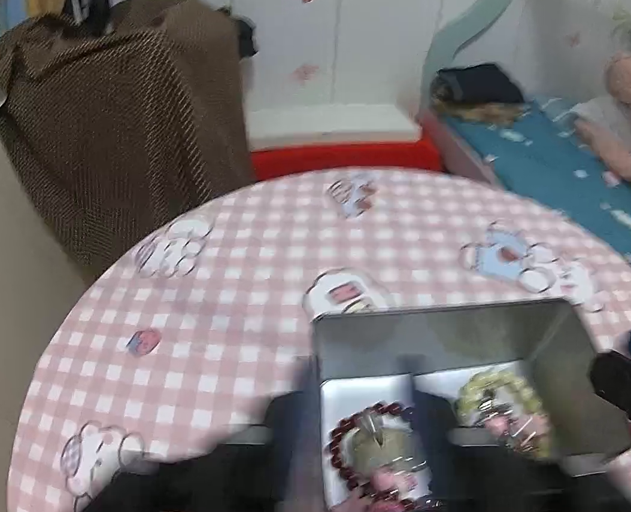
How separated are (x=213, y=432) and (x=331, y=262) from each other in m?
0.159

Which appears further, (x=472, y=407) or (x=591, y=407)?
(x=472, y=407)

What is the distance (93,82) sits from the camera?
1.908 feet

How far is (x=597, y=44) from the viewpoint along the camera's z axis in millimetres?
1196

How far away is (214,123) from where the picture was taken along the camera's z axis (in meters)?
0.828

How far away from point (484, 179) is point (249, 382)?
1.034 meters

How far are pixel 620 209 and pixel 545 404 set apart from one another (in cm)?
106.4

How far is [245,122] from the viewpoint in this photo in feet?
3.544

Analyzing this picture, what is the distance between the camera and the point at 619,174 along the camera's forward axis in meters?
0.986

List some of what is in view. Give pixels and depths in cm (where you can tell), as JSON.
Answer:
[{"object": "blue cover", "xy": [629, 207], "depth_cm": 86.2}, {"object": "dark red bead bracelet", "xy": [360, 439]}, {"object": "grey metal tin", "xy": [451, 340], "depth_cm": 18.7}, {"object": "pale green pearl bracelet", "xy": [504, 400]}, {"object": "brown dotted covered box", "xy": [120, 112], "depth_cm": 62.4}, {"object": "round pink checked table", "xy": [217, 304], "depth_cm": 26.5}]

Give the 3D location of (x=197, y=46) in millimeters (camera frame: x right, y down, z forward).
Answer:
(-270, -457, 689)

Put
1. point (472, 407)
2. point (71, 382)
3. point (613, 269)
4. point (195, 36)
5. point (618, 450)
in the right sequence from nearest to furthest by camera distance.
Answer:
point (618, 450) → point (472, 407) → point (71, 382) → point (613, 269) → point (195, 36)

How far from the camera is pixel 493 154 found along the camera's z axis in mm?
1044

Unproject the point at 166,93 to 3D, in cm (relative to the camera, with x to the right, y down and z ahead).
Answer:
(-29.1, -31.0, 62.0)

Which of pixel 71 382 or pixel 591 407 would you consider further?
pixel 71 382

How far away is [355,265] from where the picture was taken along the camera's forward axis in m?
0.291

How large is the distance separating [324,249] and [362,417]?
150 mm

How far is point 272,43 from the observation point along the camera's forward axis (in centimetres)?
125.2
